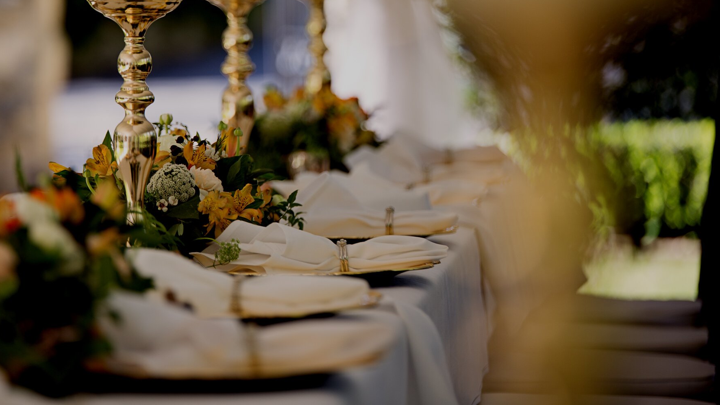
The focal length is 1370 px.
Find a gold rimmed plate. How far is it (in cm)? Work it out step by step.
Position in the image: (366, 276)
Edges: (229, 272), (439, 262)
Size in the image = √((439 - 229)² + (272 - 262)²) = 210 px
Actual size ≈ 26.3 cm
Distance = focal length · actual size / size in the image = 1370 · 26.3 / 210 = 171.6 cm
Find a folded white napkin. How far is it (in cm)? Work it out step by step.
Position in the image: (229, 343)
Edges: (107, 338), (386, 348)
Size in the image = √((386 - 107)² + (348 - 338)²) = 279 px
Actual size ≈ 27.4 cm
Distance = focal length · actual size / size in the image = 1370 · 27.4 / 279 = 134.5 cm
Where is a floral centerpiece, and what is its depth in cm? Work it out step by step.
Position in the image: (187, 188)
Edges: (55, 176), (295, 199)
Size in the image = √((295 - 55)² + (199 - 176)²) = 241 px
Actual size ≈ 31.5 cm
Distance = focal length · actual size / size in the image = 1370 · 31.5 / 241 = 179.1 cm
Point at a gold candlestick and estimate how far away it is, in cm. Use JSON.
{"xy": [135, 91], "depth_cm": 176.6}
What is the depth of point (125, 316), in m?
1.349
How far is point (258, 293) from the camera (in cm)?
149.5
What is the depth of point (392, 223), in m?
1.915
